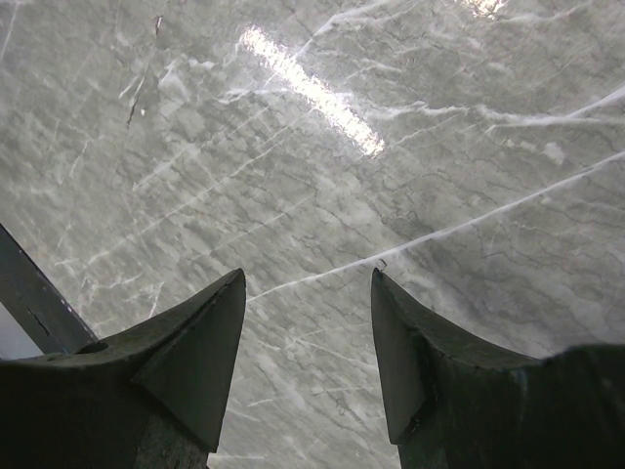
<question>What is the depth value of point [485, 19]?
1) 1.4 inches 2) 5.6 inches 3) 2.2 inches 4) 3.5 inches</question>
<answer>2</answer>
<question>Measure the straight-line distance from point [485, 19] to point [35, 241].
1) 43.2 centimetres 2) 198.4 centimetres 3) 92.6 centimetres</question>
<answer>1</answer>
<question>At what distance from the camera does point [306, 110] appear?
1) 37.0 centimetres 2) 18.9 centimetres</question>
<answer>2</answer>
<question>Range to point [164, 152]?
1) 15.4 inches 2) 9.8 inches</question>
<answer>2</answer>
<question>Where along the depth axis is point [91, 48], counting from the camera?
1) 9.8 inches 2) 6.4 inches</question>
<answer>1</answer>
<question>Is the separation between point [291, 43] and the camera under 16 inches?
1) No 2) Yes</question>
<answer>2</answer>
